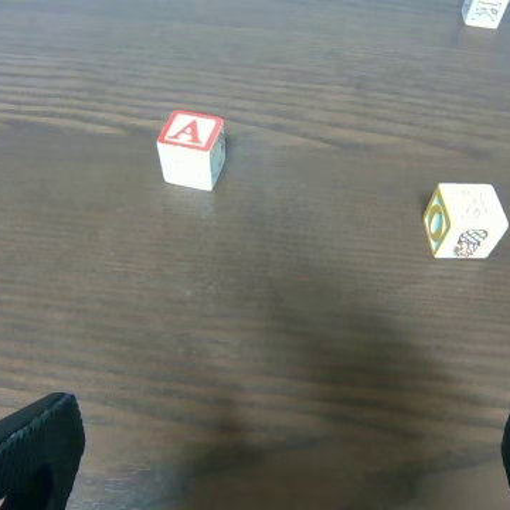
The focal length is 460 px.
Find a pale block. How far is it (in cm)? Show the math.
Position in the image: (466, 224)
Edges: (424, 219), (507, 222)
Apparent span = √((507 − 424)² + (222 − 219)²) = 83 px
Actual span ≈ 4.4 cm
Distance from the camera = focal length × actual span ÷ apparent span = 460 × 4.4 ÷ 83 = 24.4 cm
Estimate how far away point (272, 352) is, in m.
0.21
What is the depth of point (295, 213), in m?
0.27
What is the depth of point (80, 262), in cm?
23.6
